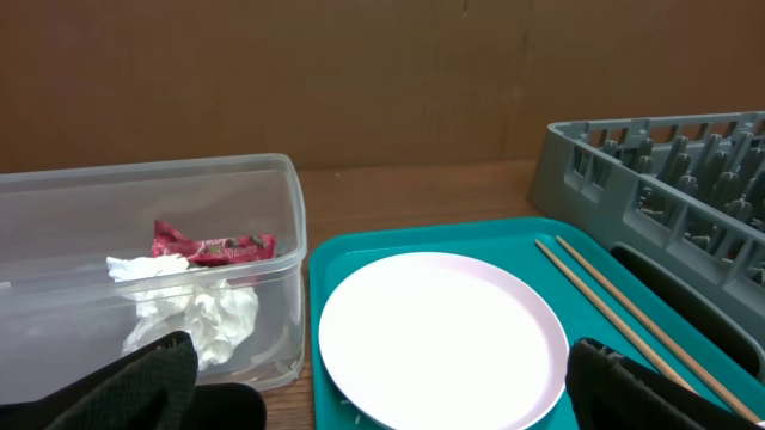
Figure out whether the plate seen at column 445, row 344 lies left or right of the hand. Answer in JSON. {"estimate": "right"}
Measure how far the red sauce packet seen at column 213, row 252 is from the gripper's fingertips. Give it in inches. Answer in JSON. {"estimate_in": 11.3}
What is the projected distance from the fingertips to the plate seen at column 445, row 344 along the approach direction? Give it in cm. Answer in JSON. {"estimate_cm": 15.7}
